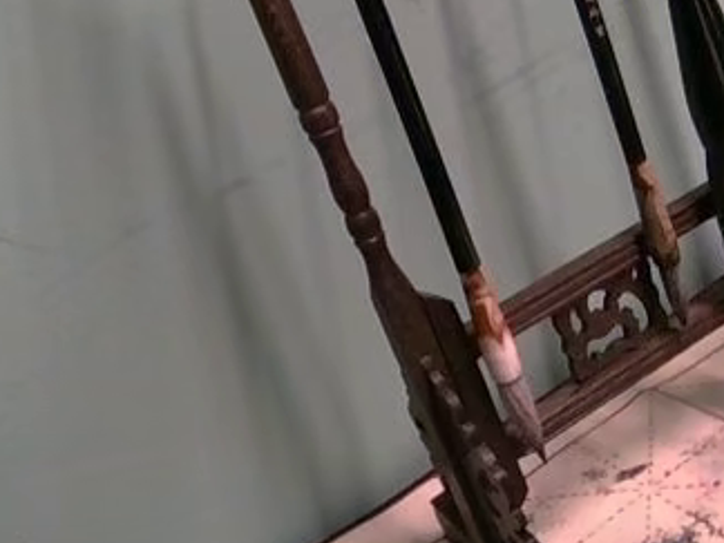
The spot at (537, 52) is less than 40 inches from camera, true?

Yes

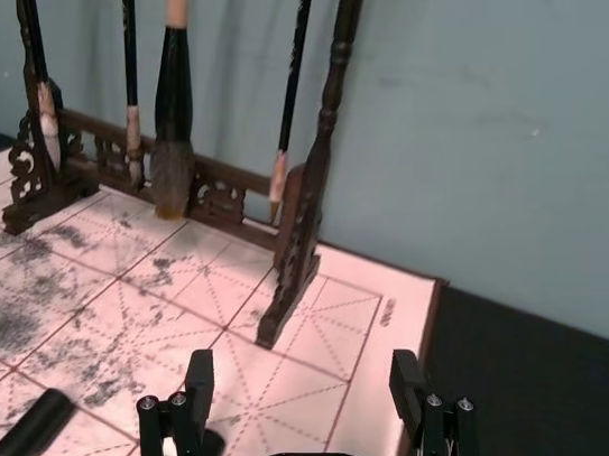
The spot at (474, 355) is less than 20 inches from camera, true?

Yes

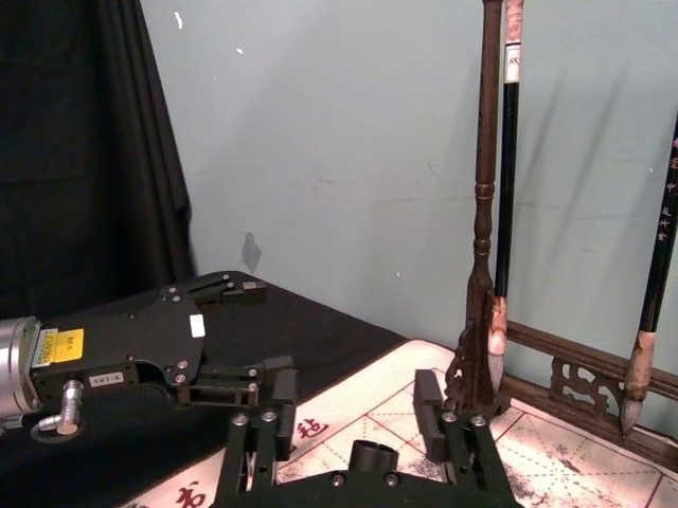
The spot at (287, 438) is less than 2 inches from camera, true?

No

